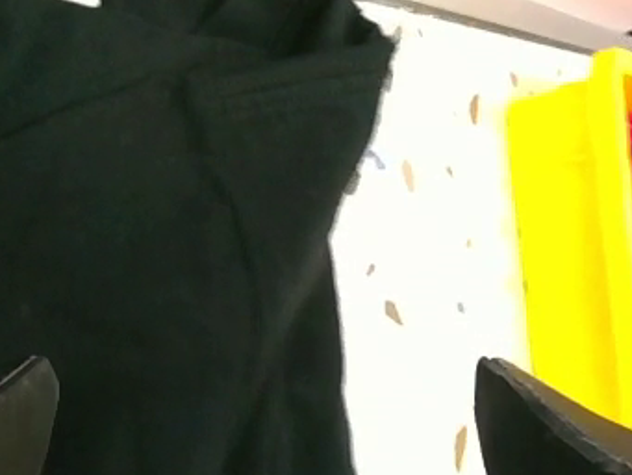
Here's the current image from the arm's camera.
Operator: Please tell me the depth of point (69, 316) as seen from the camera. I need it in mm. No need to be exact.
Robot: ~176 millimeters
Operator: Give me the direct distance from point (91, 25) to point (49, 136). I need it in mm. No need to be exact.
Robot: ~35 millimeters
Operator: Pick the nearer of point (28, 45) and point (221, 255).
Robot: point (28, 45)
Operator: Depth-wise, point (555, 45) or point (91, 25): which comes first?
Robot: point (91, 25)
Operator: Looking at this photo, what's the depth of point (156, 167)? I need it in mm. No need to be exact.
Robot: ~197 millimeters
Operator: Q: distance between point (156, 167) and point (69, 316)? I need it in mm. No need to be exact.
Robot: ~47 millimeters
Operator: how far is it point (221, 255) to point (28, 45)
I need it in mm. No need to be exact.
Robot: ~74 millimeters
